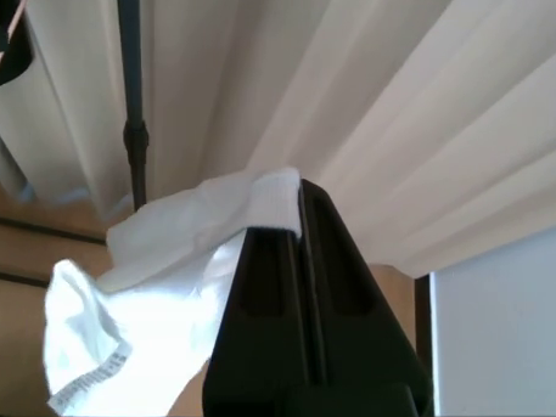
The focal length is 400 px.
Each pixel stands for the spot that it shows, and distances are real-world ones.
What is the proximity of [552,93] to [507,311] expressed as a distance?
67.2cm

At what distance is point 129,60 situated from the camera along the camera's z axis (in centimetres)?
39.4

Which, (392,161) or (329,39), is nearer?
(329,39)

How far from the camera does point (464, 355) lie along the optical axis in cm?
119.4

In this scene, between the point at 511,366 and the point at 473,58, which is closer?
the point at 473,58

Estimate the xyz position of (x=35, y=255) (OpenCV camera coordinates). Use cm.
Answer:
(-73.8, 14.4, 116.7)

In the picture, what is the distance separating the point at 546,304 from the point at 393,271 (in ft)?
1.85

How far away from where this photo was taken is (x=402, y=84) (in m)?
0.64

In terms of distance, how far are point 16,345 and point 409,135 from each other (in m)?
1.15

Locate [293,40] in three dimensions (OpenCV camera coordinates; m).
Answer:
(0.024, -0.255, 0.600)

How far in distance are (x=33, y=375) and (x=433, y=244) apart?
122.8 cm

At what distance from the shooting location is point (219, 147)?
0.95 m

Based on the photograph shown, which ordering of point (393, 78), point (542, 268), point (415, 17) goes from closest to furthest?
point (415, 17) < point (393, 78) < point (542, 268)

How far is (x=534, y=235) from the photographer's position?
1059 mm

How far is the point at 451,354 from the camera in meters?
1.24

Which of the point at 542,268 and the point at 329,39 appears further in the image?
the point at 542,268

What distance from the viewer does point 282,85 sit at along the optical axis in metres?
0.68

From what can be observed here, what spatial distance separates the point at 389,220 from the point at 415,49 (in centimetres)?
63.3

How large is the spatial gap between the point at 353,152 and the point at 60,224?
0.95 meters

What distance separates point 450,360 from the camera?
124.4 centimetres

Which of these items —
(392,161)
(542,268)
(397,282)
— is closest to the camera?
(392,161)

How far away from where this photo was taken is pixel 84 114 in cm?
81.8

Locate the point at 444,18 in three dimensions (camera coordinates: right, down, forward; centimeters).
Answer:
(21.9, -25.1, 52.7)
